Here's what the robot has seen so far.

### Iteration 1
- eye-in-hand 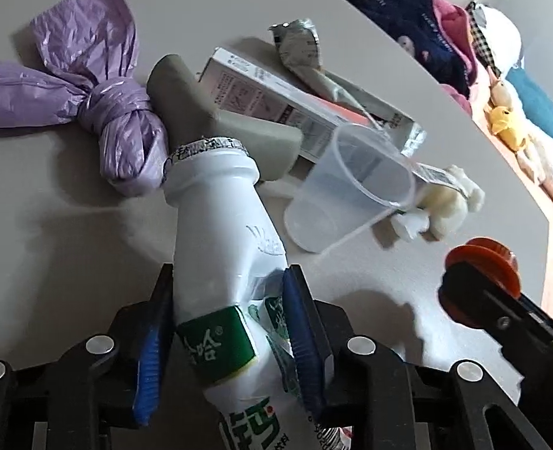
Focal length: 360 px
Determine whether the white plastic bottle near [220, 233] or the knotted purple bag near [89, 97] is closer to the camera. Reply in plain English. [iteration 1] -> The nearer one is the white plastic bottle.

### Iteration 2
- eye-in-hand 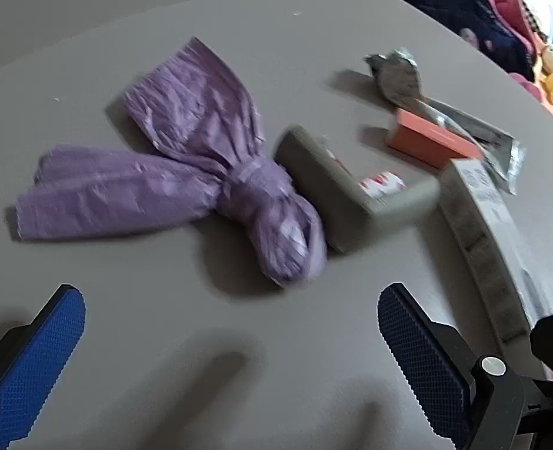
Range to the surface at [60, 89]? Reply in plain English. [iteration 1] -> I'd estimate 13.8 centimeters.
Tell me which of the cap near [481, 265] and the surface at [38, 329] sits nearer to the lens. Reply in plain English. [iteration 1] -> That would be the surface at [38, 329].
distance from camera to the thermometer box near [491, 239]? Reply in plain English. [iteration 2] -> Around 16.9 centimeters.
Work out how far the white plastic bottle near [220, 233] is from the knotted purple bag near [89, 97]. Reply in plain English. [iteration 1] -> The distance is about 10.1 centimeters.
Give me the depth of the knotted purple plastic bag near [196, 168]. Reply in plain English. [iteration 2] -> 15.9 centimeters, roughly.
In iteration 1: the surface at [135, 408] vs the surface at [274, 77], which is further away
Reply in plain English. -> The surface at [274, 77], it's more distant.
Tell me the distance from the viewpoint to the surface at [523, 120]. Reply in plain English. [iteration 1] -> I'd say 126.6 centimeters.
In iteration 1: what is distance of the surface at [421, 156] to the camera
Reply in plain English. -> Depth: 28.3 centimeters.
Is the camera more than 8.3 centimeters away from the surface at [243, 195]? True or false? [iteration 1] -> true
